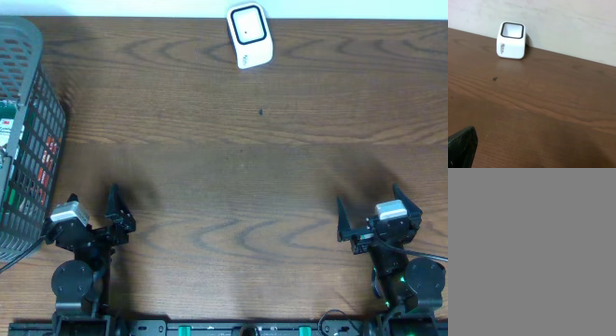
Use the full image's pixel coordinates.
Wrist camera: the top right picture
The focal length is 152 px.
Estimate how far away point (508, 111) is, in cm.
30.8
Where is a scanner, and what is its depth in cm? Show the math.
Pixel: (512, 40)
Edges: (496, 38), (526, 42)
Apparent span = √((526 − 496)² + (42 − 38)²) = 30 px
Actual span ≈ 8.9 cm
Distance from the camera = focal length × actual span ÷ apparent span = 152 × 8.9 ÷ 30 = 45.1 cm
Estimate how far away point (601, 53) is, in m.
0.562
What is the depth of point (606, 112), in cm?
35.3
